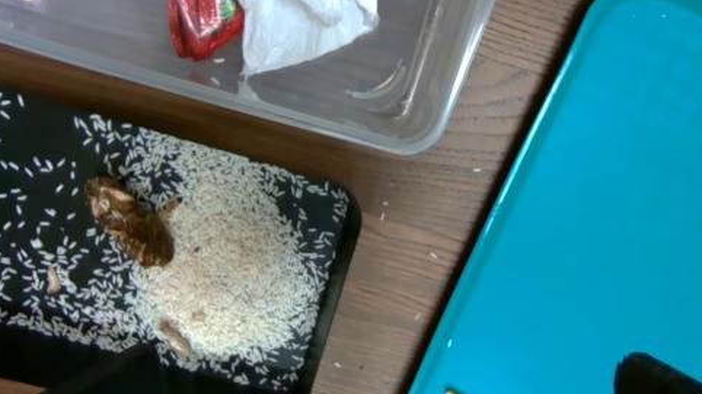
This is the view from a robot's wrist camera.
Guess how far pixel (32, 76) is from the lens. Use cm. Just the number.
32.6
So how far away from us is pixel (530, 102) in this picture? Use cm. Just the number.
31.0
Compute the depth of pixel (626, 335) in camera coordinates. Use cm. Just the number.
33.7
Estimate depth: pixel (232, 314). Use cm. Just the number.
34.7
